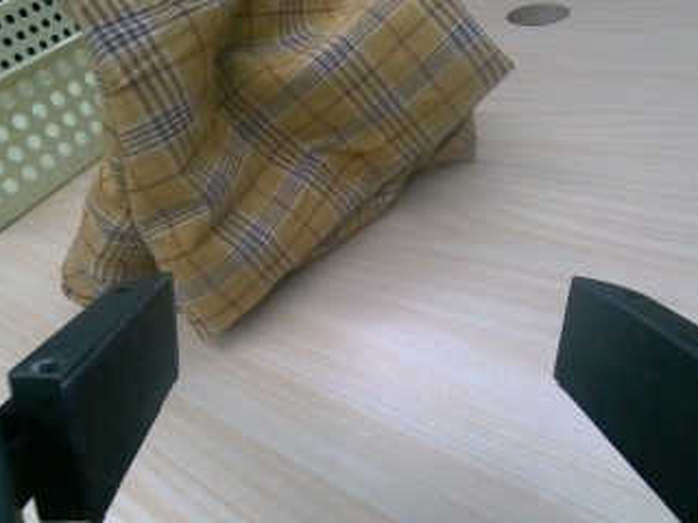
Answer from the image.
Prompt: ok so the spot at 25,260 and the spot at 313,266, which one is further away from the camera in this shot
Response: The spot at 25,260.

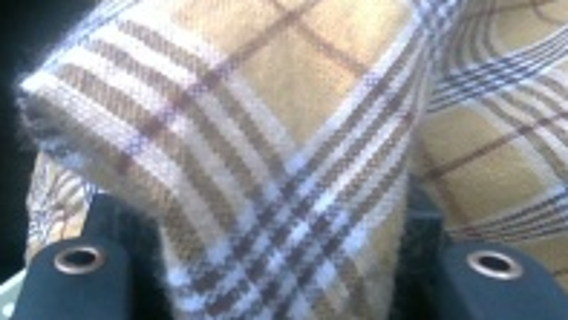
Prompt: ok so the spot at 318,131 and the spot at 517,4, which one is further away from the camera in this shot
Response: The spot at 517,4.

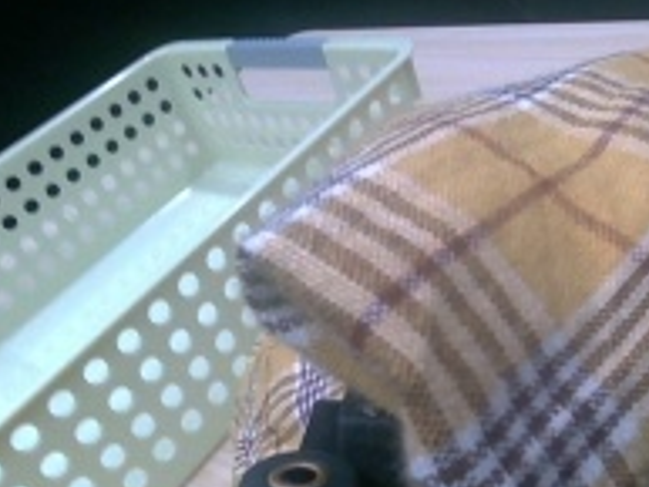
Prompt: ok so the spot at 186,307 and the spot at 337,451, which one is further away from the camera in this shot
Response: The spot at 186,307.

